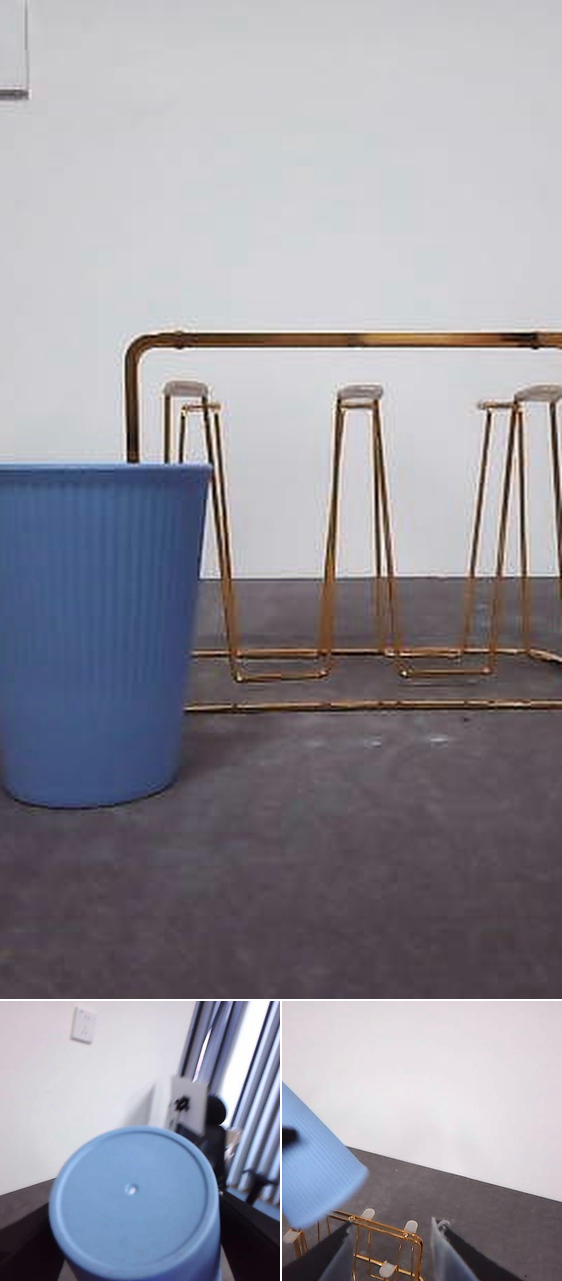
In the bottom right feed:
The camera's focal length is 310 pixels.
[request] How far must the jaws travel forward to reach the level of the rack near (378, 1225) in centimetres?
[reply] 30.0
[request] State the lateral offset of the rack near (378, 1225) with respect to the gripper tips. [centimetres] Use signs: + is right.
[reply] -2.8
